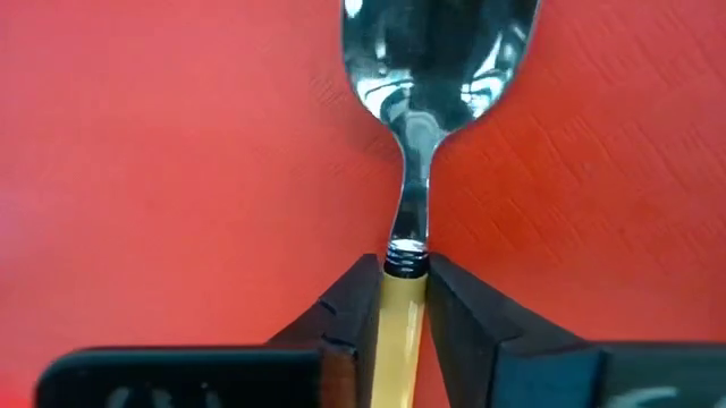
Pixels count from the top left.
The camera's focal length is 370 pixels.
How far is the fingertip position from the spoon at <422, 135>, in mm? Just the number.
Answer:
40
